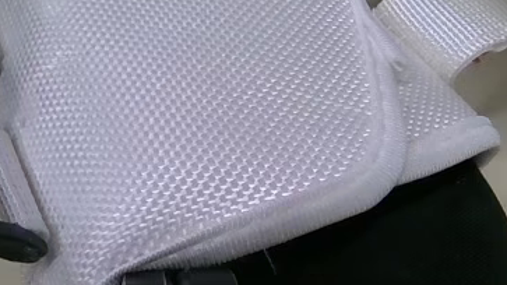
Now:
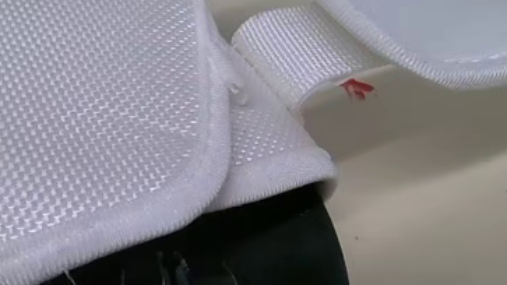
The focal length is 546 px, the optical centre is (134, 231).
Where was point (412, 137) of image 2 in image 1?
out of view
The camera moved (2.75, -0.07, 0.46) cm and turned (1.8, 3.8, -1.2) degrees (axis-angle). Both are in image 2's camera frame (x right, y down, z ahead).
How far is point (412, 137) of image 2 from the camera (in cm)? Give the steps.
Same point in image 1: out of view, so can't triangulate
Depth ~ 16.3 cm
